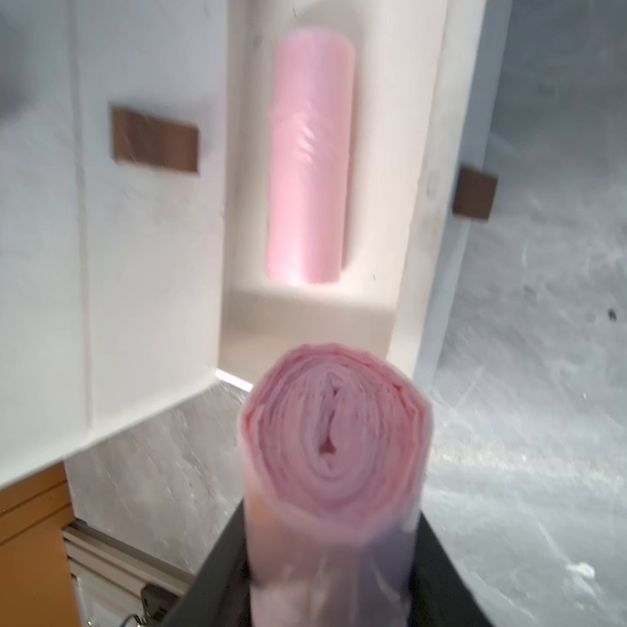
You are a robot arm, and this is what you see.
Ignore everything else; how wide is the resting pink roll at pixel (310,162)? 0.046 m
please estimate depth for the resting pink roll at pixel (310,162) 0.199 m
